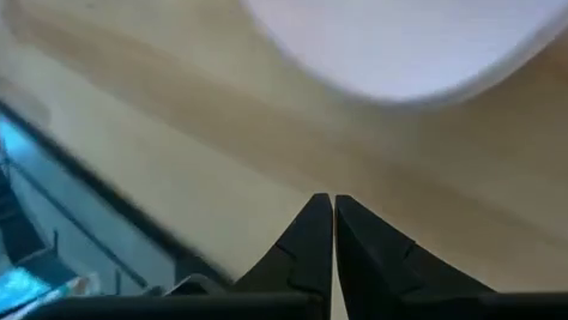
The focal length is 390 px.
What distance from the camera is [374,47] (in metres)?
0.10

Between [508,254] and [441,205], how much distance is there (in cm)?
2.1

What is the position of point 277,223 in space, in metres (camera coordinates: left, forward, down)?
(0.002, 0.158, 0.025)

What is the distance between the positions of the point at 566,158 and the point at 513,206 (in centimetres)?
1.8

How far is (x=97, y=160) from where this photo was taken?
246 mm

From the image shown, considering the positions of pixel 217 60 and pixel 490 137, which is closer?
pixel 490 137

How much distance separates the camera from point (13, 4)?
257 mm

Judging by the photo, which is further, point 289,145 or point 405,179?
point 289,145

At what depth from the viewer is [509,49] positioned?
0.09 metres

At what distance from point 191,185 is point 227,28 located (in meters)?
0.08

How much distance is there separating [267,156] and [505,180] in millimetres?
83

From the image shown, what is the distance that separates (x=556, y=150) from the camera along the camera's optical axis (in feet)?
0.29

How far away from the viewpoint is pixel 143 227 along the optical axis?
0.765ft

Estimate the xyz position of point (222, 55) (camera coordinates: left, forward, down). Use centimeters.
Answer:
(2.4, 14.9, -4.0)

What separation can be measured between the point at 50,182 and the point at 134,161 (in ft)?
0.46

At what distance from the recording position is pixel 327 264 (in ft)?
0.22

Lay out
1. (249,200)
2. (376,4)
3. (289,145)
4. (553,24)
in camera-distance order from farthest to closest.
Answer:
(249,200), (289,145), (376,4), (553,24)

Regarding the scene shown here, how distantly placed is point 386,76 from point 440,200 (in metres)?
0.04

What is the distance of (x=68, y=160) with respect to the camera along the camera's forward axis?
0.28m

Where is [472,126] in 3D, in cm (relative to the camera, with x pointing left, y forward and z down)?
(-4.9, 9.8, -0.9)

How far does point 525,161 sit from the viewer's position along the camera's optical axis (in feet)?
0.30

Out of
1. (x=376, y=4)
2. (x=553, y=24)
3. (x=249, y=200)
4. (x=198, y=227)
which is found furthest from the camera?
(x=198, y=227)

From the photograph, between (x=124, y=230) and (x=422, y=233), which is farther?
(x=124, y=230)
